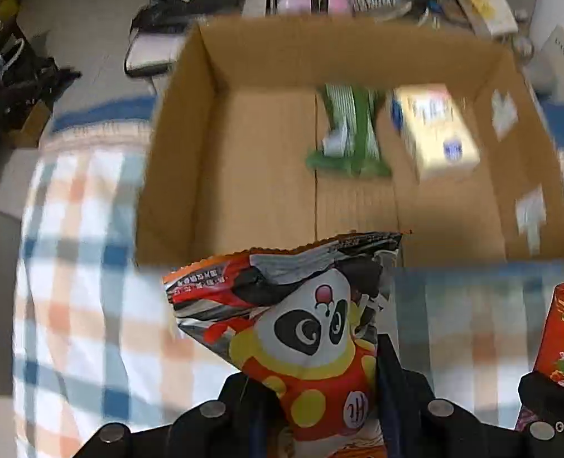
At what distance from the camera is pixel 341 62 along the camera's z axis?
33.5cm

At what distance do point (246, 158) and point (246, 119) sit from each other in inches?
2.01

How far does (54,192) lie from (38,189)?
0.04 meters

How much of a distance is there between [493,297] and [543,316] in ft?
0.23

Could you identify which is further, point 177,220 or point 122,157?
point 122,157

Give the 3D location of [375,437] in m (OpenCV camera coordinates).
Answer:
(0.029, 0.068, 0.094)

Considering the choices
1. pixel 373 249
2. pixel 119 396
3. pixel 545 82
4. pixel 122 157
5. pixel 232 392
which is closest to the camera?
pixel 232 392

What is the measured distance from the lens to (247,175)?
0.34 metres

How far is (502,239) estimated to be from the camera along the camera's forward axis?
0.987 ft

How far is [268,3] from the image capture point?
90.5cm

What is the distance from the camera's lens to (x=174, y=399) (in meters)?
0.27

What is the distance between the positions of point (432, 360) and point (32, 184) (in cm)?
52.0

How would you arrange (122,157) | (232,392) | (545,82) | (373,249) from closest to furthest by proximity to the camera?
(232,392)
(373,249)
(122,157)
(545,82)

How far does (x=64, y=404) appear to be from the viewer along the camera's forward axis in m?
0.27

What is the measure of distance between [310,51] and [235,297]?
1.025 ft

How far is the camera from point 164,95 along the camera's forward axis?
10.13 inches

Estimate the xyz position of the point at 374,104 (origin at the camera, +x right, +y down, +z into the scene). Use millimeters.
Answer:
(95, -134, 340)

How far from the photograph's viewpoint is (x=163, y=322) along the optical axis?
0.967 feet

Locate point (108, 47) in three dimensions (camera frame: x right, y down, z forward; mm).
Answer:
(-981, -1001, 1524)

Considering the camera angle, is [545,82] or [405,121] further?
[545,82]

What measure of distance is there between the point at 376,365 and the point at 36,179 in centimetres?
47.2

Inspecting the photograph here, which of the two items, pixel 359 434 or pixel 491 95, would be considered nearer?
pixel 359 434

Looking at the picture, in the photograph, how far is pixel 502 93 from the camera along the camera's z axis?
11.51 inches
